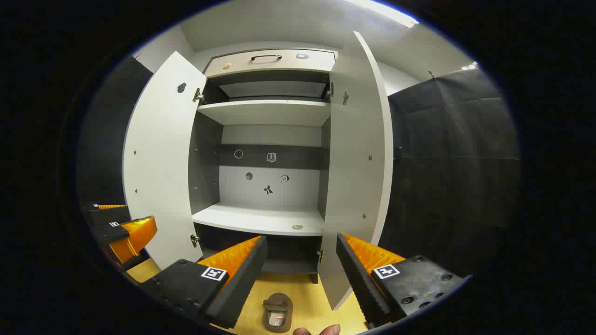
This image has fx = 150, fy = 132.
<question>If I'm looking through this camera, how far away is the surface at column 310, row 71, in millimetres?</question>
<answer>About 420 millimetres.</answer>
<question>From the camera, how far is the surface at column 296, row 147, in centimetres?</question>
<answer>Depth: 71.3 centimetres.</answer>
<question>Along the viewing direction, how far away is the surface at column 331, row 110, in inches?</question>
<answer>About 16.5 inches from the camera.</answer>
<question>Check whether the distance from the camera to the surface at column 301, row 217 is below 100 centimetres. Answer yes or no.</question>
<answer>yes</answer>
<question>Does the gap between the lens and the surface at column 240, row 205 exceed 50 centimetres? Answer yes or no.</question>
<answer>yes</answer>
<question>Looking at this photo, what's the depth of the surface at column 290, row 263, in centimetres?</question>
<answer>Roughly 48.4 centimetres from the viewpoint.</answer>
